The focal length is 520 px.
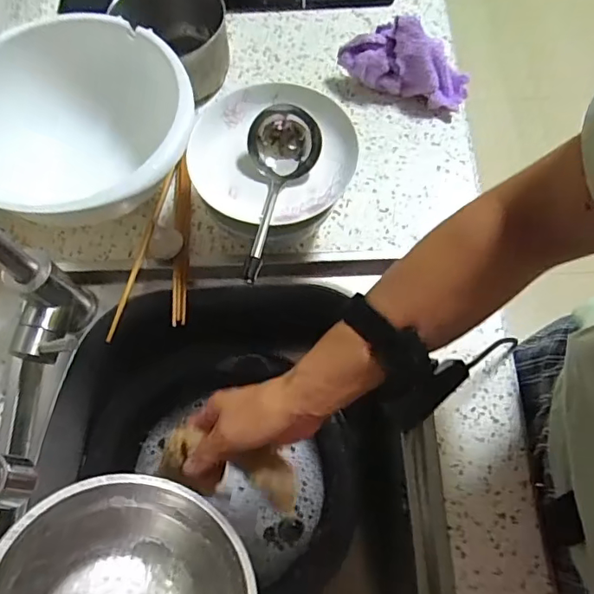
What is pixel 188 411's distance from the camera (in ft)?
2.277

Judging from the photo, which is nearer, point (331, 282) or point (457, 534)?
point (457, 534)

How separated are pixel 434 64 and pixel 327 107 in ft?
0.559

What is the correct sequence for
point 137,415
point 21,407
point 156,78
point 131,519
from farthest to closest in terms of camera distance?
point 137,415
point 156,78
point 21,407
point 131,519

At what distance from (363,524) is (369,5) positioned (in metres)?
0.685

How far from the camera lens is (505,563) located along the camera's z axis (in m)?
0.461

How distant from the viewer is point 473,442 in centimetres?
50.0

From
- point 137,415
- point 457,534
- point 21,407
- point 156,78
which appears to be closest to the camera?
point 457,534

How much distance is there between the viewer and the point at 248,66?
2.265 feet

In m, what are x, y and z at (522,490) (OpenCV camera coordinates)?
(0.210, 0.180, 0.480)

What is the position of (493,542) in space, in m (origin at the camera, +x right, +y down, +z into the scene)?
(0.178, 0.222, 0.467)

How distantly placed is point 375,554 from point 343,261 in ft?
1.162

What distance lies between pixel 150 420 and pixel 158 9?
541 mm

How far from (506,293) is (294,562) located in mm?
425

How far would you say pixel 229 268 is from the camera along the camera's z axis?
1.876 ft

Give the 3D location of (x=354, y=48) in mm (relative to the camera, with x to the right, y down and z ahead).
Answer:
(70, -302, 627)

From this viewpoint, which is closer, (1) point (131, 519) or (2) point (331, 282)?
(1) point (131, 519)

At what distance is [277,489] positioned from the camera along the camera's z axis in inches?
17.15

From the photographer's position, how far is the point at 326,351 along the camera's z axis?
1.273 feet

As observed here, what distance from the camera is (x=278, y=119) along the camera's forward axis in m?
0.509

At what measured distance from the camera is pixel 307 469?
66.1 cm

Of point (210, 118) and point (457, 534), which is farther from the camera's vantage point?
point (210, 118)

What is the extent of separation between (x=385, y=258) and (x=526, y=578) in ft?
1.082
